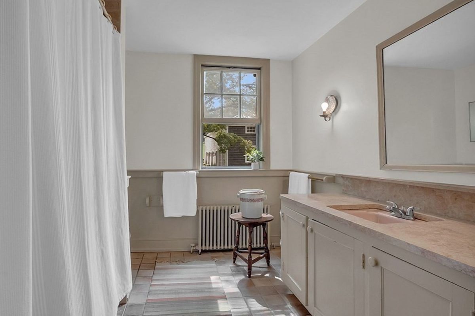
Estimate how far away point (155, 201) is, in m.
3.723
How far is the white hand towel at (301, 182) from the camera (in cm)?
345.1
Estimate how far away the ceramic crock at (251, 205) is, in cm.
306.2
